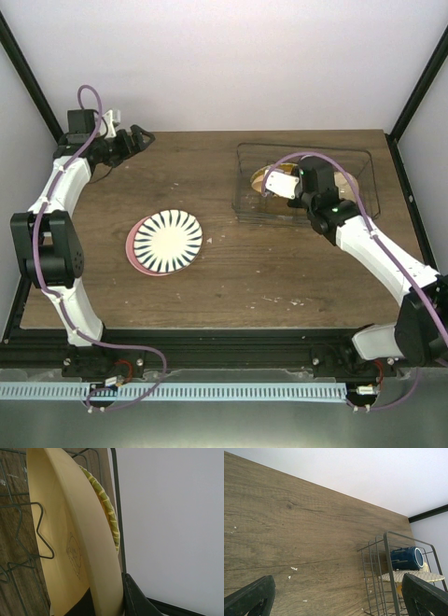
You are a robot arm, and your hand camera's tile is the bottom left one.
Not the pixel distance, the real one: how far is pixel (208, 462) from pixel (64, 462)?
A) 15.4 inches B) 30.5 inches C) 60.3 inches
A
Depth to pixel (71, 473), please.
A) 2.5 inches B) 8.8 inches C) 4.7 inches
A
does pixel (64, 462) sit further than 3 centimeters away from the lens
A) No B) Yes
B
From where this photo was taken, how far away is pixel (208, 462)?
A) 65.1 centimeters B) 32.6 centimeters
B
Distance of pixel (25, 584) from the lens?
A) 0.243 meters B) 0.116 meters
A
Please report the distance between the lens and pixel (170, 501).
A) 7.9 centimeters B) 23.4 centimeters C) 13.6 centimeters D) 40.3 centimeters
D
